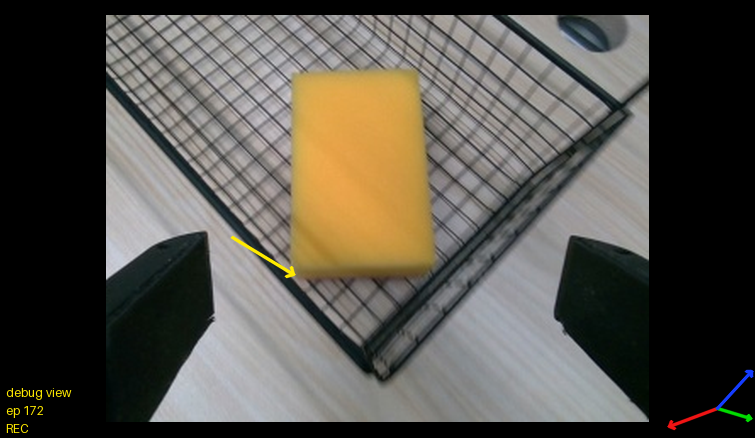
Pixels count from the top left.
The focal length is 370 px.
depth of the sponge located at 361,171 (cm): 18.3
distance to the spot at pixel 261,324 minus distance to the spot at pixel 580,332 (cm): 10.4
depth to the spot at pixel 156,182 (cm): 20.7
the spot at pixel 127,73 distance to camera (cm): 22.5
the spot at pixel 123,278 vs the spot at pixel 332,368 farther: spot at pixel 332,368
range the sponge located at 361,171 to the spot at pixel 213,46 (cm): 14.7
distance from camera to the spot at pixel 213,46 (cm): 23.7
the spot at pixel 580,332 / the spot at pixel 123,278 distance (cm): 9.7
